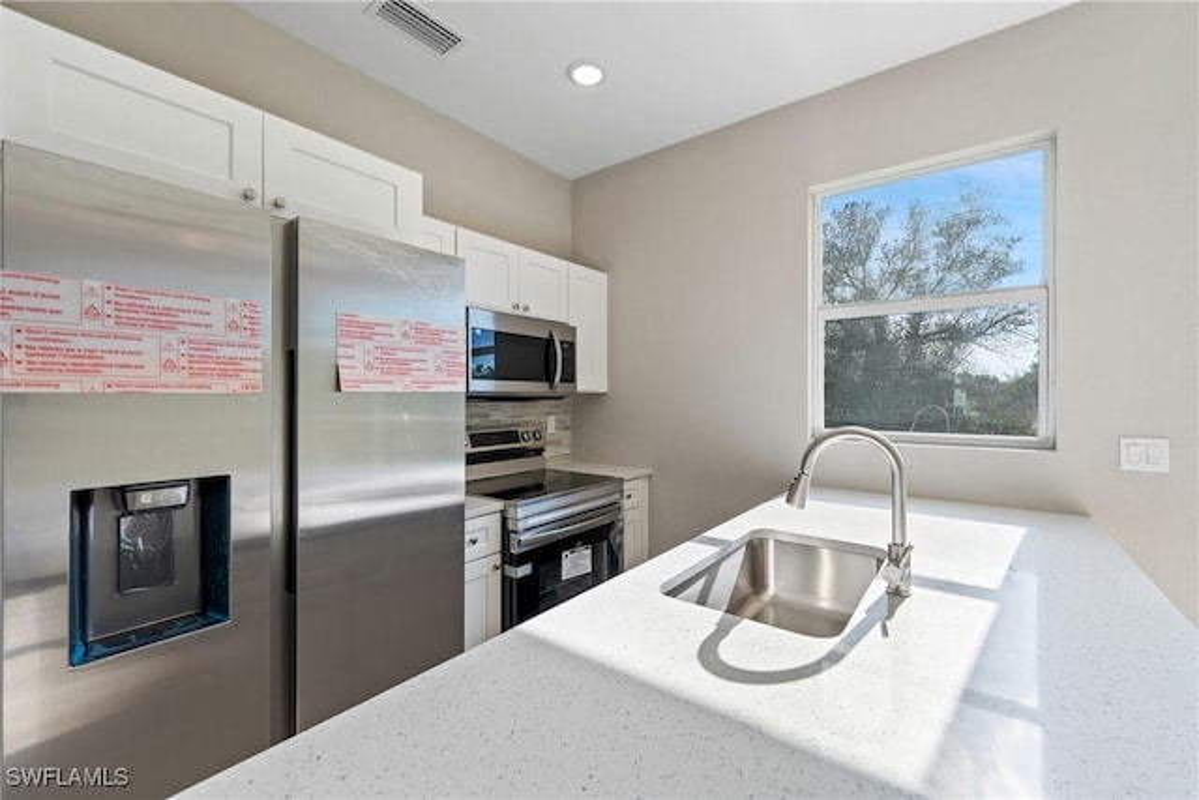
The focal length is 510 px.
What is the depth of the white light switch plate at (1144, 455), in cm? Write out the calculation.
Endpoints: (1119, 455), (1169, 455)
True size ≈ 16.5 cm
Size in pixels = 1169 − 1119 = 50 px
Depth = focal length × true size ÷ size in pixels = 510 × 16.5 ÷ 50 = 168.3 cm
